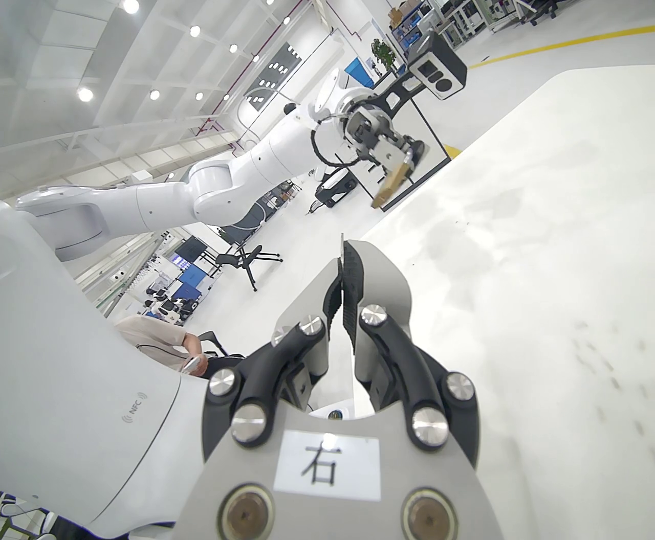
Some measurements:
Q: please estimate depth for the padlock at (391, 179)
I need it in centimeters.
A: 23.8 centimeters.
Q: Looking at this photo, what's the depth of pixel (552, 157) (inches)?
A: 12.5 inches.
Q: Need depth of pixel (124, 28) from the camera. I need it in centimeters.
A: 275.5 centimeters.
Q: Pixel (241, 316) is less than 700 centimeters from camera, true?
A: Yes.
